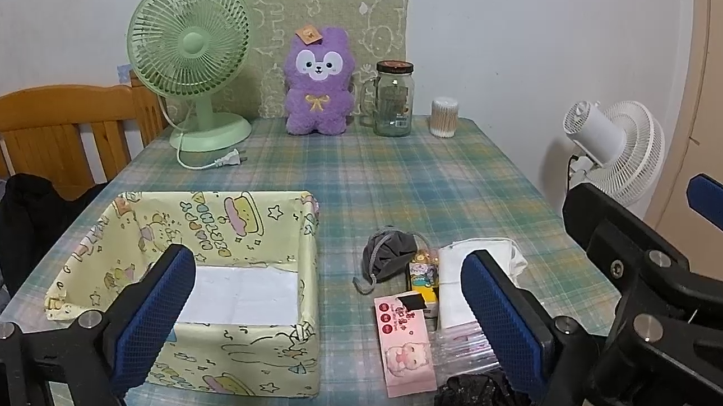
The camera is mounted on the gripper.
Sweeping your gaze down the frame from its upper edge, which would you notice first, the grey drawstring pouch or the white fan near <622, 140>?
the white fan
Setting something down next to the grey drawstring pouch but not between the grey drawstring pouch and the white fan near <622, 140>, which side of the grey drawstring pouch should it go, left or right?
left
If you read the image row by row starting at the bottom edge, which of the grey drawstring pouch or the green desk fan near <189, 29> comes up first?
the grey drawstring pouch
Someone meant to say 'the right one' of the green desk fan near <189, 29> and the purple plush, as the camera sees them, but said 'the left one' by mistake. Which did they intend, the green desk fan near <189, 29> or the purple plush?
the purple plush
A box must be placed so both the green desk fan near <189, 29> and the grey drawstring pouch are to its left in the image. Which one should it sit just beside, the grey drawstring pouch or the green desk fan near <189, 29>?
the grey drawstring pouch
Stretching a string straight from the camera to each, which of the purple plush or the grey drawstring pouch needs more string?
the purple plush
